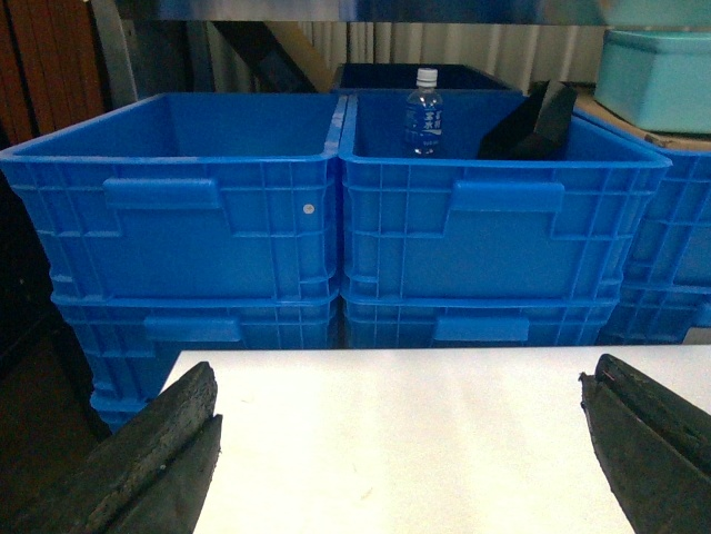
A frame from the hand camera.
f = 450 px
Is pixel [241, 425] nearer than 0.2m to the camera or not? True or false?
false
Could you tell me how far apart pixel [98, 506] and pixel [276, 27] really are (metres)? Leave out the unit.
1.333
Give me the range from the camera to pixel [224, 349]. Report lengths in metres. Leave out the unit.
0.511
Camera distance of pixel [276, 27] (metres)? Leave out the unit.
1.186
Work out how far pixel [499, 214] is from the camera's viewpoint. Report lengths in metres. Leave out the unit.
0.436
